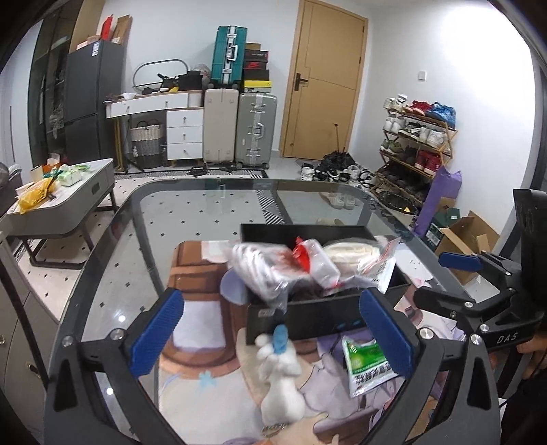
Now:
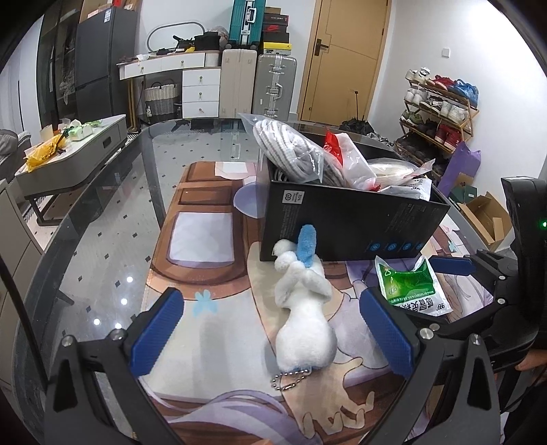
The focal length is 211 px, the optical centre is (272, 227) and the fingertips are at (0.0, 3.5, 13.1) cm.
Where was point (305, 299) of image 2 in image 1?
[280, 379]
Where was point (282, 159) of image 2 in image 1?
[256, 288]
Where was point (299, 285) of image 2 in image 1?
[275, 370]
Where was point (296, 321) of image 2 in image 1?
[274, 394]
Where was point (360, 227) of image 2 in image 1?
[324, 319]
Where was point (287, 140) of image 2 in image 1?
[259, 272]
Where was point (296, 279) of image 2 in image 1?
[273, 367]
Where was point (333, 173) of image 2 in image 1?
[300, 281]
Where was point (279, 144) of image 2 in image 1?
[252, 277]
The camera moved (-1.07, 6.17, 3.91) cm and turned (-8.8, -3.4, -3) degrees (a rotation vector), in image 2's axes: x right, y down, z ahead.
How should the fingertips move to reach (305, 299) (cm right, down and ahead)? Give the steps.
Same point in image 1: (280, 379)
Lens distortion: too large to triangulate
Depth by eye ≈ 12.4 cm
Right of the camera ≈ 2.1 cm
Down from the camera ≈ 4.5 cm
From the fingertips = (right, down, depth) - fingertips = (2.1, 4.5, 12.4) - (0.0, 3.5, 13.1) = (2.1, 1.0, -0.7) cm
Is that point where the fingertips would close? maybe
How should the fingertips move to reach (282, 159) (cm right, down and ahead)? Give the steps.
Same point in image 1: (256, 288)
Lens distortion: small
Corrected for the turn = (256, 288) rotated by (8.8, 3.4, 3) degrees = (267, 253)
Parallax in y = 253 - 159 = 94 px
Pixels from centre = 253 - 227 = 26 px
Depth = (focal length × move down - pixels from centre × move ahead) / parallax = (211 × 6.17 - 26 × 3.91) / 94 = (1301.87 - 101.66) / 94 = 1200.21 / 94 = 12.8 cm
Right of the camera ≈ 0.7 cm
Down from the camera ≈ -4.3 cm
From the fingertips = (right, down, depth) - fingertips = (0.7, -4.3, 12.8) - (0.0, 3.5, 13.1) = (0.7, -7.8, -0.3) cm
Is that point where the fingertips would close? no
